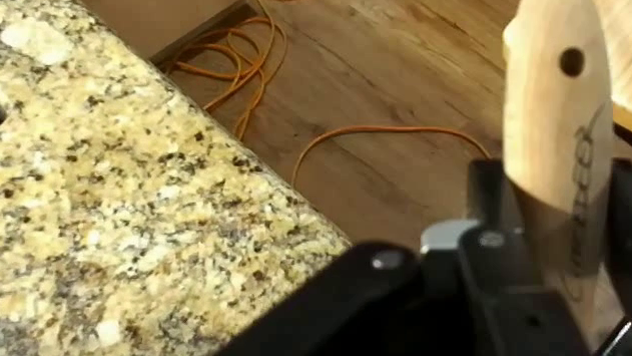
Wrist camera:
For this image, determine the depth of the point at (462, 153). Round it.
149 cm
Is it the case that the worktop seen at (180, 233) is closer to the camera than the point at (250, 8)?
Yes
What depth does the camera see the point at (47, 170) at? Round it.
51 cm
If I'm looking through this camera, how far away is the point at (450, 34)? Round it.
168 cm
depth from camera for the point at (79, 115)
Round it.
53 cm
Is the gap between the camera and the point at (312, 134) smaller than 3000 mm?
Yes
